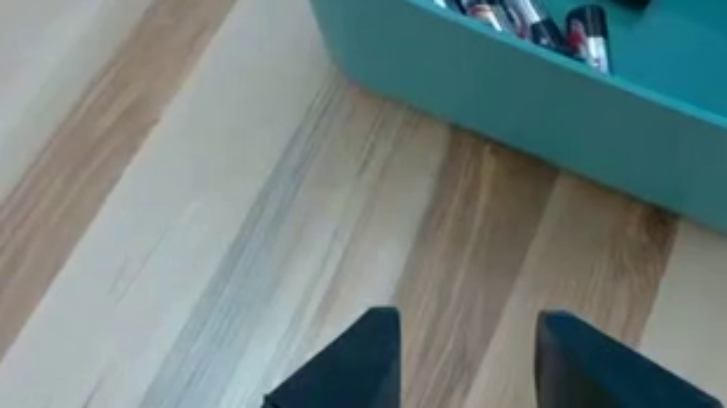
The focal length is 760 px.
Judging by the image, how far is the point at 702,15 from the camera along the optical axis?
0.897 feet

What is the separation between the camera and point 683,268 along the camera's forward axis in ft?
0.792

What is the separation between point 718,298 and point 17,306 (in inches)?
8.70

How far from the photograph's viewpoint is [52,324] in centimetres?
23.6

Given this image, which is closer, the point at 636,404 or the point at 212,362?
the point at 636,404

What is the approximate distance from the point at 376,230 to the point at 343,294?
0.93 inches

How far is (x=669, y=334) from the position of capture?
0.765 feet

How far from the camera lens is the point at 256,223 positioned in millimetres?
248

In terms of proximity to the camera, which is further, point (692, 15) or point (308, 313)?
point (692, 15)

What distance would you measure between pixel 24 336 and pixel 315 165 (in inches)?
4.10

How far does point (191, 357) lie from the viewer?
0.232 metres

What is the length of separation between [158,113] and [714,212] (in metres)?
0.184

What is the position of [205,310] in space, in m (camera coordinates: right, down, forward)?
(-0.049, 0.033, 0.237)

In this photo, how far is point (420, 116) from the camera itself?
0.263 m

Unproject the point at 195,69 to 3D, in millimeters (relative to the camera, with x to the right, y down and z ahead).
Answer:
(-58, -47, 271)

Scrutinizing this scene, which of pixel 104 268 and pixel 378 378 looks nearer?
pixel 378 378

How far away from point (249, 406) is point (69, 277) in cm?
7.1

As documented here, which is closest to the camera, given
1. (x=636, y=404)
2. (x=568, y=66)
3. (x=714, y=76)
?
(x=636, y=404)

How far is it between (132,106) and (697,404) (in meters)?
0.229

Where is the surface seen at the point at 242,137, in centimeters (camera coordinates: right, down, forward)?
(-4.1, -2.2, 26.0)

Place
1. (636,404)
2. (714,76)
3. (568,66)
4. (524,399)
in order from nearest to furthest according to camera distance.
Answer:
(636,404) < (568,66) < (524,399) < (714,76)

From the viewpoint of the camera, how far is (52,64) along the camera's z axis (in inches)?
10.71

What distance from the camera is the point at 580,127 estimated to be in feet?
0.693
